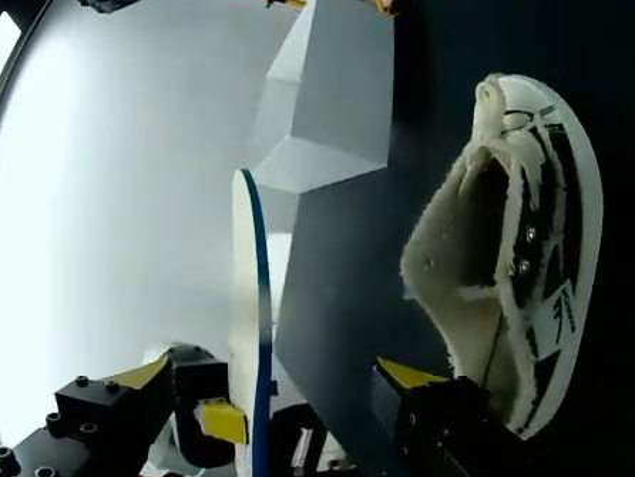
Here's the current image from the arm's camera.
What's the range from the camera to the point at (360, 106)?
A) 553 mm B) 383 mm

B)

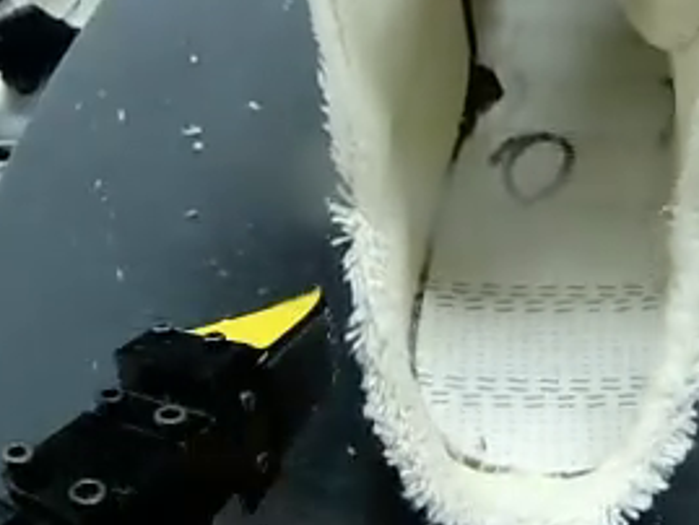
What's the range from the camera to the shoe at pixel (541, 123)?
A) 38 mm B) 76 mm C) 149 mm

C)

